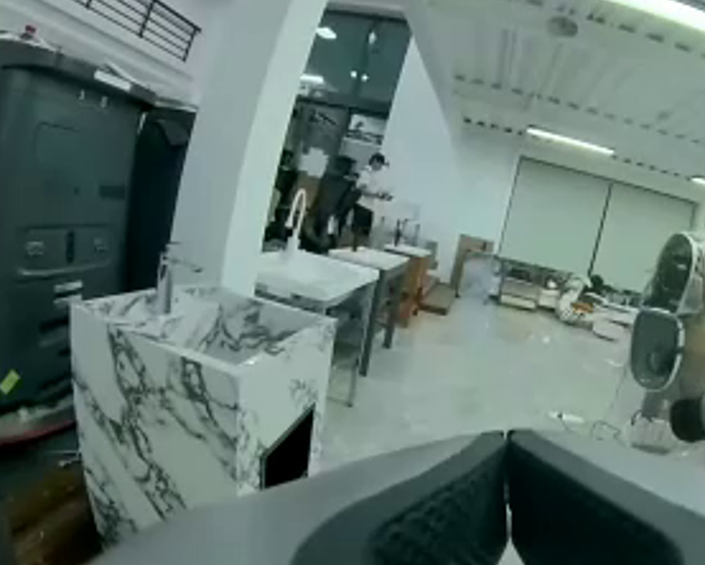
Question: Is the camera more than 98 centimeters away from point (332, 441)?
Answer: yes

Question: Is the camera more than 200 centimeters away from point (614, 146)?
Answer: yes

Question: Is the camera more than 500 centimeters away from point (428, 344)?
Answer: no

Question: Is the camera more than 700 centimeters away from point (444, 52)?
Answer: no

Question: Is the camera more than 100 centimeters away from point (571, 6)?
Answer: yes

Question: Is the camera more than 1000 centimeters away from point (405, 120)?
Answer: no

